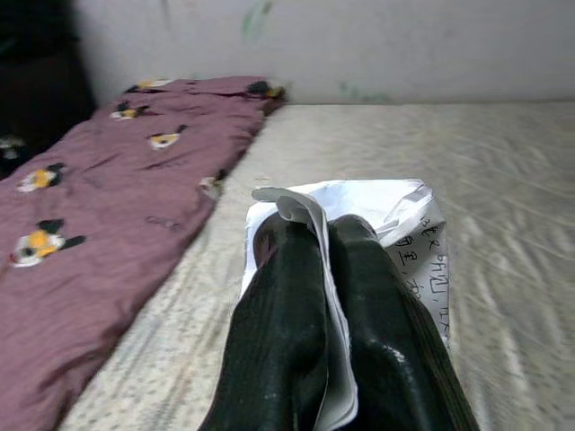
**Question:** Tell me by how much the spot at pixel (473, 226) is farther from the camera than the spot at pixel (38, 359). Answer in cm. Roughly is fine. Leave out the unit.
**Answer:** 18

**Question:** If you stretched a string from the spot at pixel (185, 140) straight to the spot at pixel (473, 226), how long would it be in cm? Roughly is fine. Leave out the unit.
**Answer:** 74

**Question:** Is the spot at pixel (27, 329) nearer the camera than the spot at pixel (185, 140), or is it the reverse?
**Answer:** spot at pixel (27, 329)

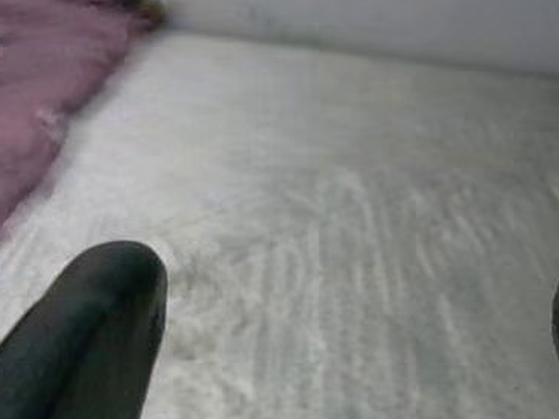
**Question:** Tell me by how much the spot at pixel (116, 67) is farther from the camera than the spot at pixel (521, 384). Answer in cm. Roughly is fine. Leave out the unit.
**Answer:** 61

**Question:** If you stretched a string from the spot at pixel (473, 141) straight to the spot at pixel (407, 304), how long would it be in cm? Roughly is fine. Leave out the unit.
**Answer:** 49

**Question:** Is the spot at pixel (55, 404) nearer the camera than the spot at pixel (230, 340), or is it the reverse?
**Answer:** spot at pixel (55, 404)

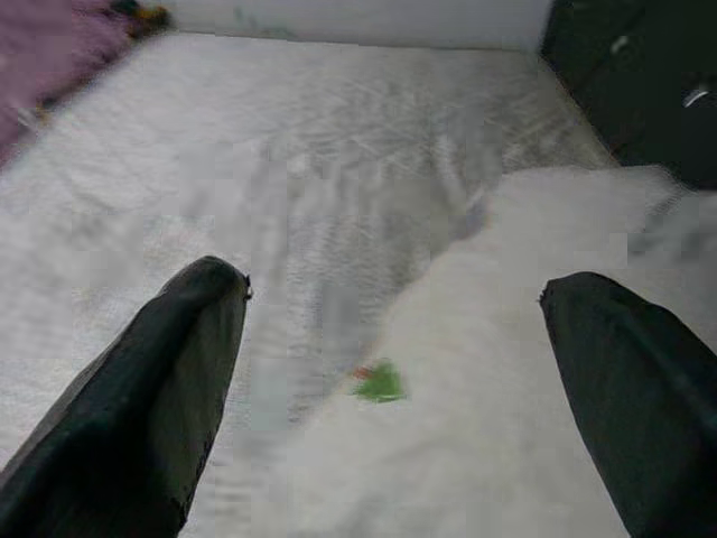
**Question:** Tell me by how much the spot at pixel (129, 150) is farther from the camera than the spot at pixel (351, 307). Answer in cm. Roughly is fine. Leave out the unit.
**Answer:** 26

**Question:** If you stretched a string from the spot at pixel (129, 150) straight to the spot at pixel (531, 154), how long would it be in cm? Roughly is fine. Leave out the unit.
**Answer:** 75

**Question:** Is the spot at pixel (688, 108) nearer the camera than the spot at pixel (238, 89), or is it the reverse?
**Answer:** spot at pixel (688, 108)

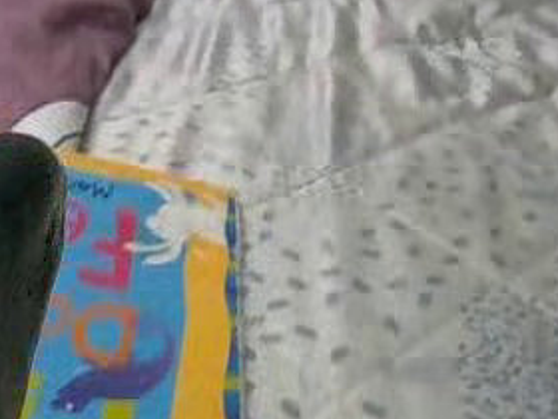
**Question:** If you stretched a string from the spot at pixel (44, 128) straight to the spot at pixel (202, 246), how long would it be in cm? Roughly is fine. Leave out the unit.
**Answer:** 10

